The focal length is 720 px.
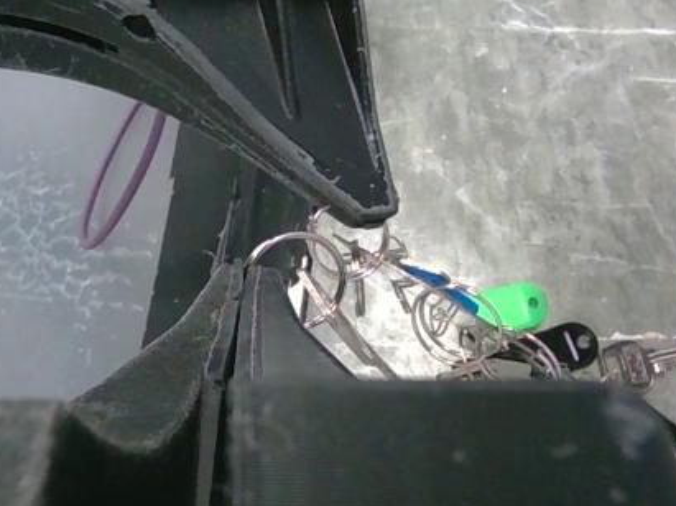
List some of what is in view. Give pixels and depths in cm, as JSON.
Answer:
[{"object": "green tag", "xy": [515, 301], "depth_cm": 37.0}]

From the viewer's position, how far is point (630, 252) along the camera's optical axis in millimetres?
362

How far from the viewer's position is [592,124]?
393mm

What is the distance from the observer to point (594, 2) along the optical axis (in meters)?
0.42

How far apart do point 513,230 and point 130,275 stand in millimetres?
269

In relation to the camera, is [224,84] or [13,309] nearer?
[224,84]

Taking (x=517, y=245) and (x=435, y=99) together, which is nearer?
(x=517, y=245)

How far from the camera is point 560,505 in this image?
0.03 meters

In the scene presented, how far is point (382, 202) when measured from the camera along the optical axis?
0.618 feet

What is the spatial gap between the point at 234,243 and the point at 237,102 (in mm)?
295

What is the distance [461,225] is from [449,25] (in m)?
0.14

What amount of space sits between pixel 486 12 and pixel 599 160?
131 millimetres

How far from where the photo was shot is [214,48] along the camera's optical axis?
182 millimetres

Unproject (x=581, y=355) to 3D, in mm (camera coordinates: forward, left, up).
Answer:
(349, -113, -47)

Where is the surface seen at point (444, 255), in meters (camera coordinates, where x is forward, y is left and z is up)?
(0.405, -0.058, -0.001)

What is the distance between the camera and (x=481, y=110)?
1.403 feet

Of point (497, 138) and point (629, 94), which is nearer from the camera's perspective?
point (629, 94)

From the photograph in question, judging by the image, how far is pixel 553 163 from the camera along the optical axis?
39.6 cm
